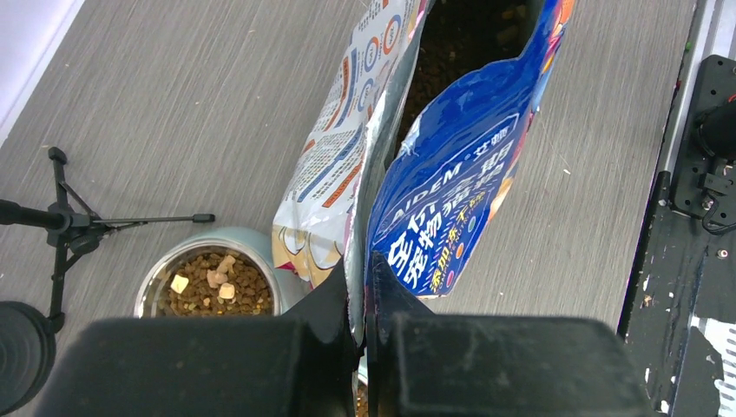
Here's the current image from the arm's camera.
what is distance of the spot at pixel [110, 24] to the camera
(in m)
About 0.445 m.
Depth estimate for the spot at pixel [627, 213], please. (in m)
0.419 m, roughly.
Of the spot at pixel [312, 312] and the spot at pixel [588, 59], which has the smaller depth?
The spot at pixel [312, 312].
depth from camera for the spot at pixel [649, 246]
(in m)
The spot at pixel [649, 246] sits about 0.411 m away.
